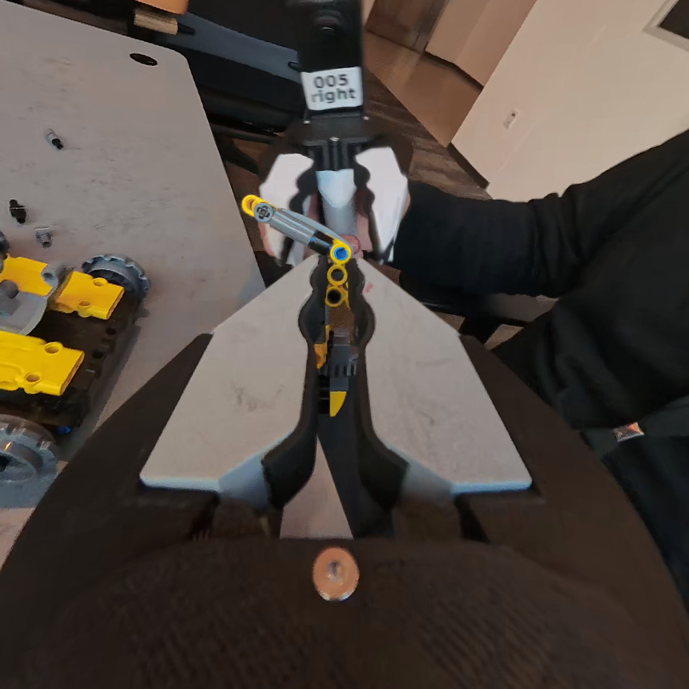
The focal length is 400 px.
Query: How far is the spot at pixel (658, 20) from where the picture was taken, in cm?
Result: 183.1 centimetres, roughly.
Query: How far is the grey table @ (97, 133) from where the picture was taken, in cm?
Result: 36.1 centimetres, roughly.
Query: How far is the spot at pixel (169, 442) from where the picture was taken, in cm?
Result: 7.2 centimetres, roughly.
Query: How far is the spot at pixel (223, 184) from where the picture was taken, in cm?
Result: 39.0 centimetres, roughly.
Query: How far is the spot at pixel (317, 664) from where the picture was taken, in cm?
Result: 4.7 centimetres, roughly.
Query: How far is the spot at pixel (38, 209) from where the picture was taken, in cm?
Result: 27.8 centimetres, roughly.
